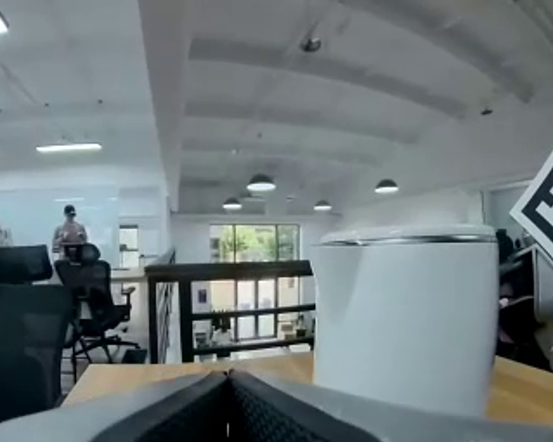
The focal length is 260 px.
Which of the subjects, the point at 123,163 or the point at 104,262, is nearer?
the point at 104,262

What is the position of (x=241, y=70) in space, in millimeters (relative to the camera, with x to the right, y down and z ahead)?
(-454, -2256, 3604)

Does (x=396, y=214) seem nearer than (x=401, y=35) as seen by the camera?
No

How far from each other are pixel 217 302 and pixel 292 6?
7.783 m

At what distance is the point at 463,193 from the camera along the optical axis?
16.899 ft

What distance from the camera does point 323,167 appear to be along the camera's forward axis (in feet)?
23.165

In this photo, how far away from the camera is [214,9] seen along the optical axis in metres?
2.454

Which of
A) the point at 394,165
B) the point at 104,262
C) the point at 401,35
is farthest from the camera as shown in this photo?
the point at 394,165

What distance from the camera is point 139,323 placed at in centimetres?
227.9

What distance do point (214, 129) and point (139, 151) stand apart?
1.691 meters

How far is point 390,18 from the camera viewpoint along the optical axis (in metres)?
2.462

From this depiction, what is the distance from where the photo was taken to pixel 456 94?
4.216 meters

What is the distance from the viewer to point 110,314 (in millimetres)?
1899

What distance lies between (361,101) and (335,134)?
1135 millimetres

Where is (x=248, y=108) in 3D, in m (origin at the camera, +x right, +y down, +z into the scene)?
(-0.471, -2.106, 4.675)

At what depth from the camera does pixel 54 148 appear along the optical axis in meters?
3.627

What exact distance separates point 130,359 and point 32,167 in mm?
5273
